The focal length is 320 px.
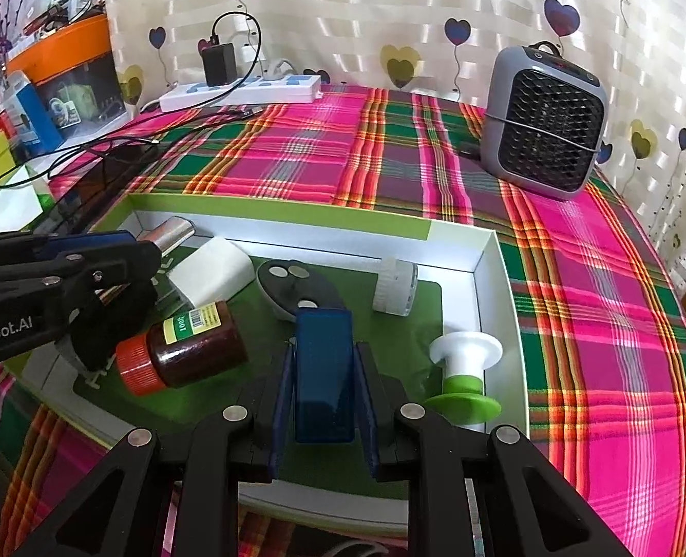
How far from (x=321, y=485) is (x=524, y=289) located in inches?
6.36

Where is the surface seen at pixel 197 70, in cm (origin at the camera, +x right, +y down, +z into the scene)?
(-26.0, -38.5, 44.5)

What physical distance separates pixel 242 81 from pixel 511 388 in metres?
0.456

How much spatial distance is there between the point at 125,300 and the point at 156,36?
1.768ft

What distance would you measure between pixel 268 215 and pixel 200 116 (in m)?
0.304

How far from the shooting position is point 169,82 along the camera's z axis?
0.452m

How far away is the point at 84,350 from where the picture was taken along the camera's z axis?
11.2 cm

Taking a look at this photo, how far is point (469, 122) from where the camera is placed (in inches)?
14.34

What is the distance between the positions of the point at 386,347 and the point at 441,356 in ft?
0.098

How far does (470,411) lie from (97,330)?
170mm

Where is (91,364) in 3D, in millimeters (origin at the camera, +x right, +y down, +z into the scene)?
(-123, 44, 115)

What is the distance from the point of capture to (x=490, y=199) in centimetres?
23.9

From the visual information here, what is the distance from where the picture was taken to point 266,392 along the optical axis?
0.086 m

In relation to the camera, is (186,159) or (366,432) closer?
(366,432)

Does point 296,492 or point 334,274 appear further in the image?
point 334,274

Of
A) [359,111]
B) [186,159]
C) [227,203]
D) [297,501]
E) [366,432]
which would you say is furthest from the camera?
[359,111]

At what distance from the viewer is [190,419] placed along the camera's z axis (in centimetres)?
11.9

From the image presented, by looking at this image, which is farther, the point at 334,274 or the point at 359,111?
the point at 359,111

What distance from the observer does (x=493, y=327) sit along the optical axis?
0.141 metres

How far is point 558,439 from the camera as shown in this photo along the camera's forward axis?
0.379 feet

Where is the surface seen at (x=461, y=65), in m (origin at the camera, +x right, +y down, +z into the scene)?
(0.190, -0.323, 0.381)

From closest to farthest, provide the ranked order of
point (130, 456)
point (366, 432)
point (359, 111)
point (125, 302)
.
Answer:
point (130, 456), point (366, 432), point (125, 302), point (359, 111)

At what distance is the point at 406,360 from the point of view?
14.5 cm
